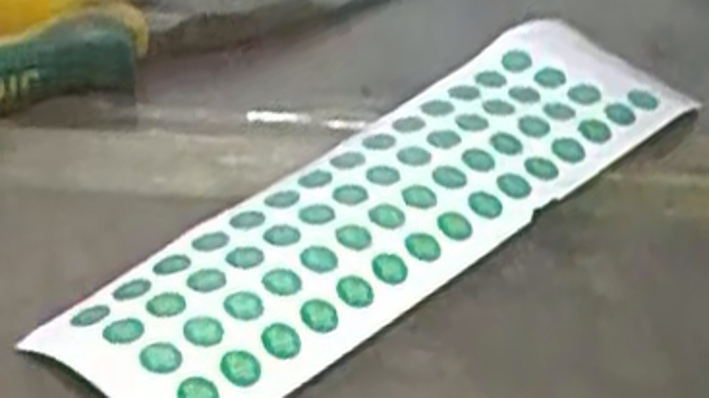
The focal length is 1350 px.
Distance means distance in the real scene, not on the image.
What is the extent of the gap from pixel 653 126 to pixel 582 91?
0.024 metres

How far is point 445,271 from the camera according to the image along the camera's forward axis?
0.347 meters

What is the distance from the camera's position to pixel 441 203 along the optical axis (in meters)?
0.359

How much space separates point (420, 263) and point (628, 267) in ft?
0.187

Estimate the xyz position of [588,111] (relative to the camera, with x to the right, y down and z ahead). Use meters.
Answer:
(0.070, -0.026, 0.402)

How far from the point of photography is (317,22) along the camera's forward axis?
432mm

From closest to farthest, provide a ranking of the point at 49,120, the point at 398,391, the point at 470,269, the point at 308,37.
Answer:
the point at 398,391 → the point at 470,269 → the point at 49,120 → the point at 308,37

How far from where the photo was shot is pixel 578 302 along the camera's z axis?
34.2 centimetres

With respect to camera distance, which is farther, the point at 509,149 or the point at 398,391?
the point at 509,149

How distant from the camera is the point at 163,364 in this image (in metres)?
0.304

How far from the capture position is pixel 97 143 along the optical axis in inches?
14.84

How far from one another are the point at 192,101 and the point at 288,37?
0.050m

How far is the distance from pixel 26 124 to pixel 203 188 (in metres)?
0.055

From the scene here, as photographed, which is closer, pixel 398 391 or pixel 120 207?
pixel 398 391

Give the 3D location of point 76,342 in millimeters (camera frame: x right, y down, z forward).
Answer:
(-65, 34, 314)

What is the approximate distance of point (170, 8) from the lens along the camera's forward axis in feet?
1.329

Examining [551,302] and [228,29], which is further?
[228,29]

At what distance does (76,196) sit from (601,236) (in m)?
0.142

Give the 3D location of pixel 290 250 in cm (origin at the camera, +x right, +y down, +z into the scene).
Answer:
(-1.6, 1.3, 33.7)

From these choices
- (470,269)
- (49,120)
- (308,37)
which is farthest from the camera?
(308,37)

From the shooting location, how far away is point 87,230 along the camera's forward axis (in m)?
0.351

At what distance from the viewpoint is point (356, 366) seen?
0.322 m

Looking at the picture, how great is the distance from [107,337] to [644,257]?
145 millimetres
